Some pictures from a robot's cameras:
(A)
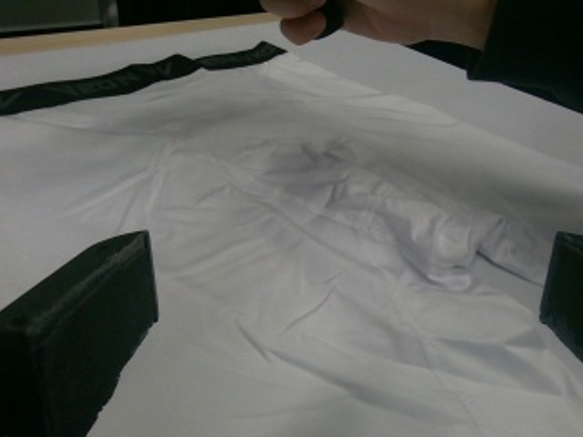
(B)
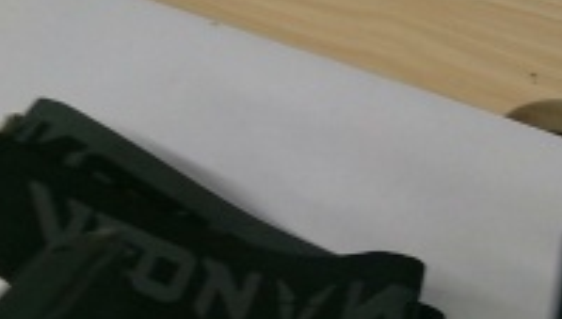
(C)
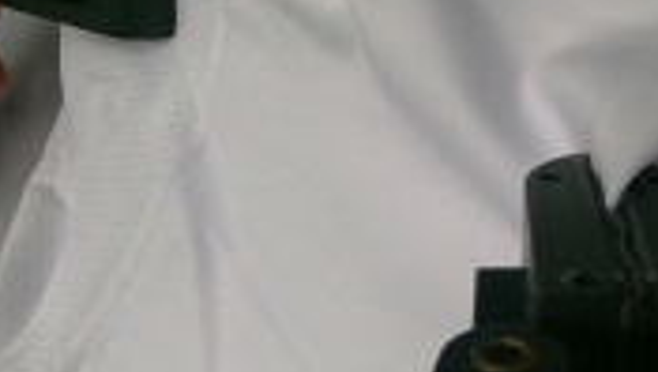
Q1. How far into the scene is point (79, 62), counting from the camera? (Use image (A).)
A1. Around 0.366m

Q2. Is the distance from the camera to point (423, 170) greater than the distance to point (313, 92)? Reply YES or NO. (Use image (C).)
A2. NO

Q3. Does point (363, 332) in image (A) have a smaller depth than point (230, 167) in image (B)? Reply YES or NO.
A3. YES

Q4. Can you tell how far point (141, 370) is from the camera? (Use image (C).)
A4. Around 0.197m

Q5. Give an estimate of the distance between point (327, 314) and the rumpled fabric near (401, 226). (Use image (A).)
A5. Around 0.075m

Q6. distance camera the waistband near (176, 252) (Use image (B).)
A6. Around 0.167m

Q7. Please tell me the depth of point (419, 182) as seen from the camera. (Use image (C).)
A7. Around 0.149m

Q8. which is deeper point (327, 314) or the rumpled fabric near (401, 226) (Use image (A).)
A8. The rumpled fabric near (401, 226)

